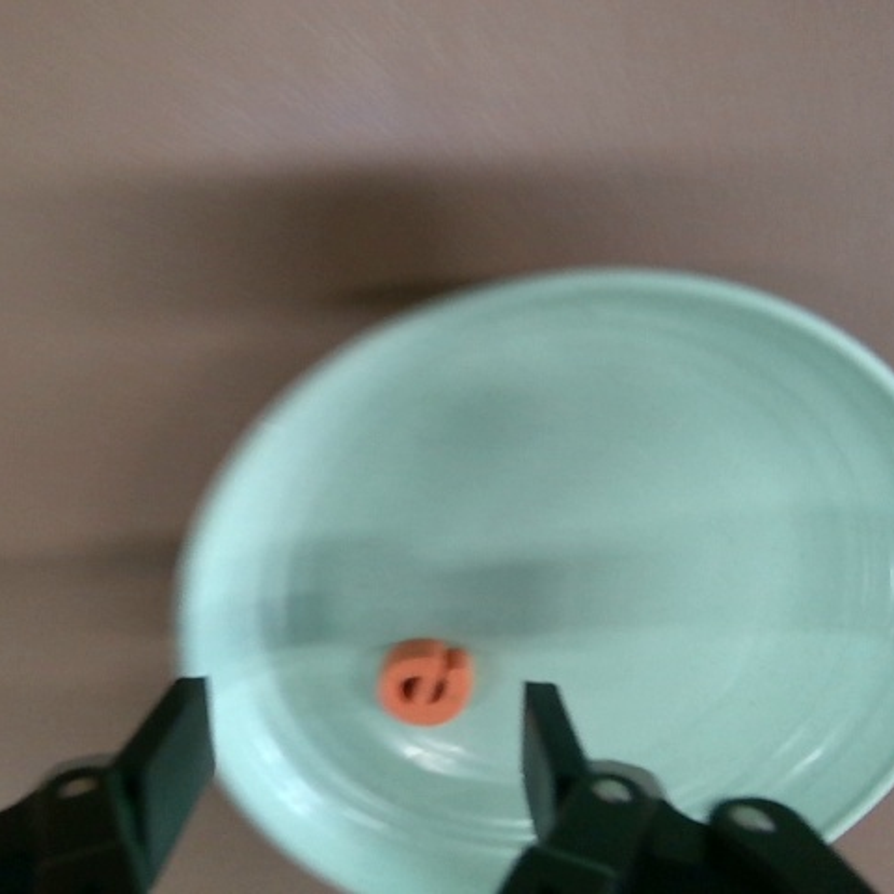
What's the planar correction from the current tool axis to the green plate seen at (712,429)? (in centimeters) right 8.5 / up 6.3
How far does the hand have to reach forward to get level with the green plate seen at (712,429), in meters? 0.023
